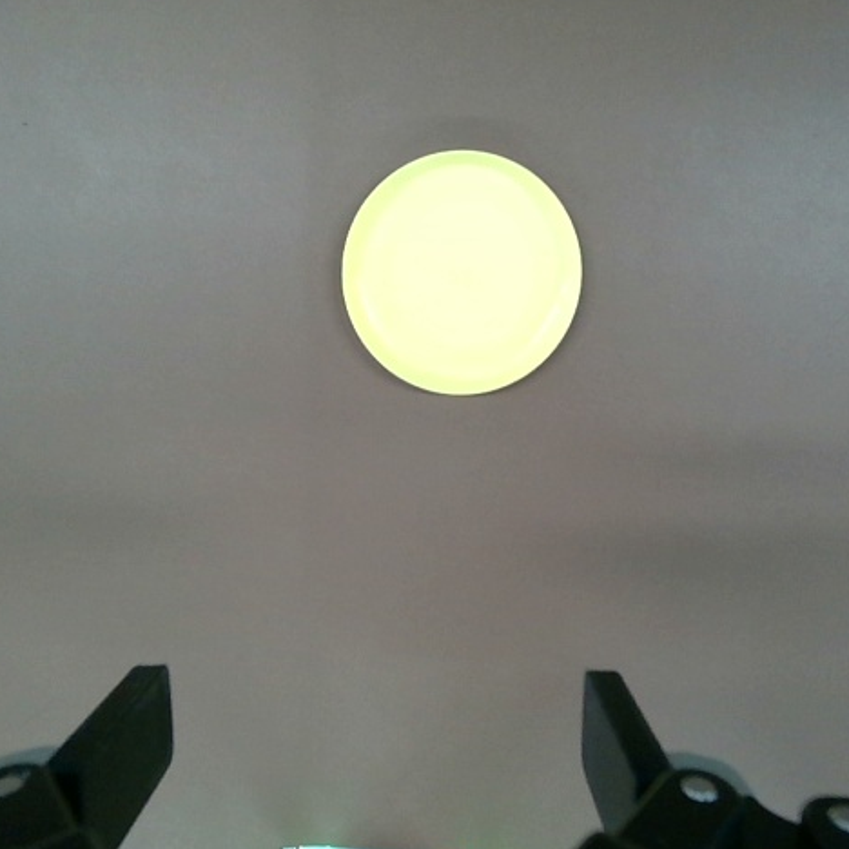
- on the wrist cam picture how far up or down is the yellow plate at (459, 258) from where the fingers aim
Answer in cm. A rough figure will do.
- 15 centimeters up in the wrist view.
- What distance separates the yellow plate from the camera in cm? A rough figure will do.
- 55 centimeters or so.
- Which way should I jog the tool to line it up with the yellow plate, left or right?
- My answer: right.
